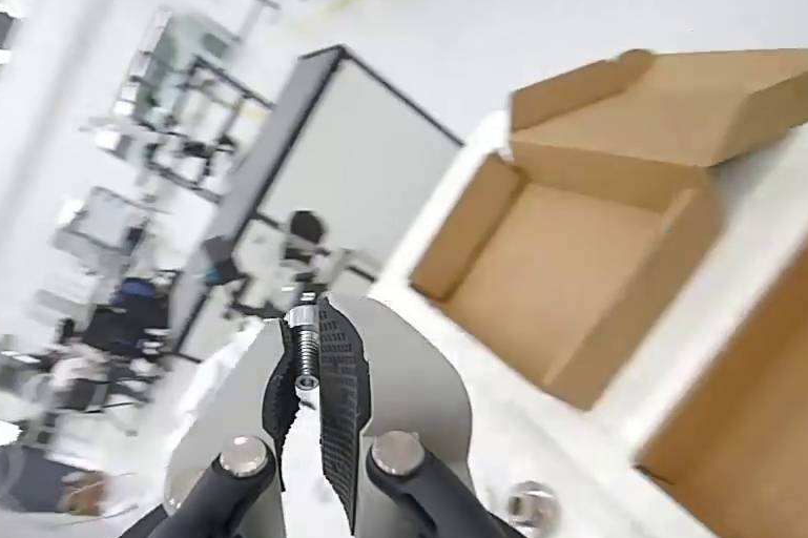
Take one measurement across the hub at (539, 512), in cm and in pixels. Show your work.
Real size ≈ 5.3 cm
Edges: (508, 491), (557, 525)
Size in pixels = √((557 - 508)² + (525 - 491)²) = 60 px
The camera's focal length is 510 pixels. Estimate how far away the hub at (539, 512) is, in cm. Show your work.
Distance from the camera = focal length × real size / size in pixels = 510 × 5.3 / 60 = 45.0 cm
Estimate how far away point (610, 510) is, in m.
0.42
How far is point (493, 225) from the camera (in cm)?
70.1
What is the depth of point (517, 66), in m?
2.20
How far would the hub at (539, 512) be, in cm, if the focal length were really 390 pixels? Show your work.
Distance from the camera = focal length × real size / size in pixels = 390 × 5.3 / 60 = 34.5 cm
